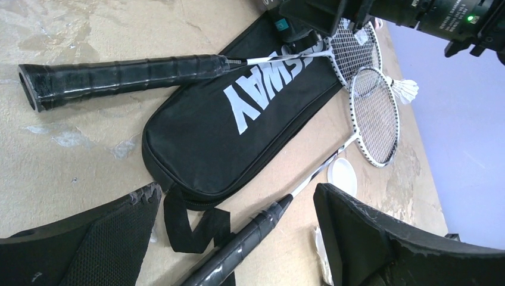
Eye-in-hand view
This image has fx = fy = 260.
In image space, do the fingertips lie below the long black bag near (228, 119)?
Yes.
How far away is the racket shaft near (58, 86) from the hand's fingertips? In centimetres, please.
About 13.3 cm.
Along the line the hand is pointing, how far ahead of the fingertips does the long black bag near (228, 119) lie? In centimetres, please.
About 12.3 cm.
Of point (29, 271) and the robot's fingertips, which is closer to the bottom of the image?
Point (29, 271).
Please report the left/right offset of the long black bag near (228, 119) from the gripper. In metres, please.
0.021 m to the left.
